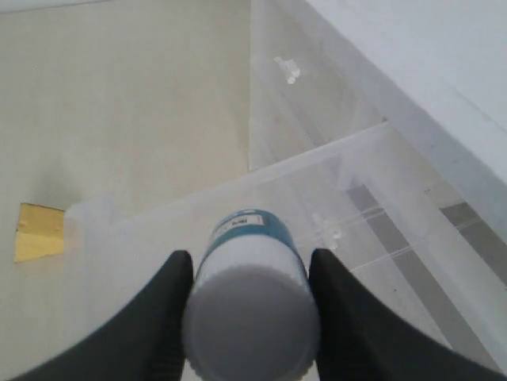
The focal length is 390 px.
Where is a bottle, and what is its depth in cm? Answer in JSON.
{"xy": [249, 294], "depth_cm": 9.1}
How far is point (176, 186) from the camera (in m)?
0.449
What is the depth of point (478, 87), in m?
0.162
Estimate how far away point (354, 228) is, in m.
0.236
